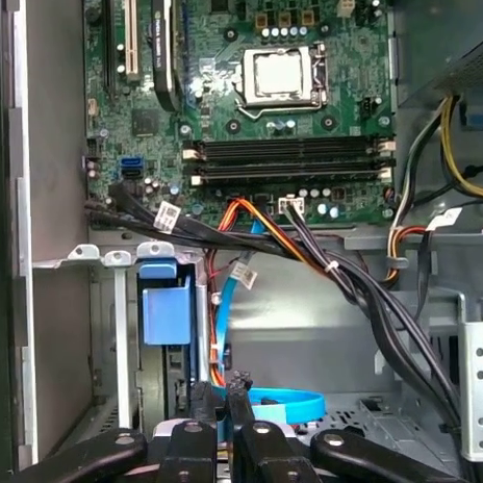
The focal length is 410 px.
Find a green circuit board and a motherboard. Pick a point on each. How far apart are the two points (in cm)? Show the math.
Green circuit board: at (226, 19), depth ≈ 33.1 cm
Motherboard: at (230, 92), depth ≈ 33.0 cm
Difference in the image plane ≈ 6.0 cm
Depth difference = 33.1 − 33.0 = 0.1 cm
Distance = √(difference in the image plane² + depth difference²) = √(6.0² + 0.1²) = 6.0 cm
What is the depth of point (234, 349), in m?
0.35
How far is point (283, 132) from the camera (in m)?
0.33
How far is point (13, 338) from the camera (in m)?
0.18
